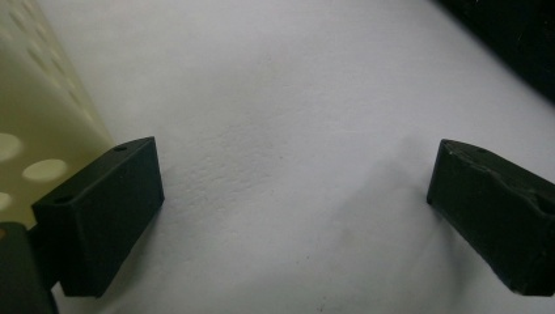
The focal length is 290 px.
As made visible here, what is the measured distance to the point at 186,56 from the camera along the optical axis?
0.403ft

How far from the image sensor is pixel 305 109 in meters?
0.113

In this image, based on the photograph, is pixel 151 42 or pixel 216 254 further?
pixel 151 42

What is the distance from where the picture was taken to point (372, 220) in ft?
0.310

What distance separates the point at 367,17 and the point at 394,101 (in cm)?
4.9

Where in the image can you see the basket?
[32,118]

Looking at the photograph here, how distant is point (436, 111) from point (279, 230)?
0.259ft

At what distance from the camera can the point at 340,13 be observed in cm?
13.7

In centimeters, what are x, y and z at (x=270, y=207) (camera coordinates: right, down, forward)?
(-0.2, 1.7, 9.6)

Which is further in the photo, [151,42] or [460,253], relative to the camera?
[151,42]

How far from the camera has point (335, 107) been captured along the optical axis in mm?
113

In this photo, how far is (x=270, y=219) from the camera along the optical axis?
3.70 inches

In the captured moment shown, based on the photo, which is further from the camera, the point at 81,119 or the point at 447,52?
the point at 447,52

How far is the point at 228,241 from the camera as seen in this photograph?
0.298 feet

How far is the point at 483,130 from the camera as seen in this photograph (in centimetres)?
11.1

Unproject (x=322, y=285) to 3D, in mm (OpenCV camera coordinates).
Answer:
(14, 39, 86)

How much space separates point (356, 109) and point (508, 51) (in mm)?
78
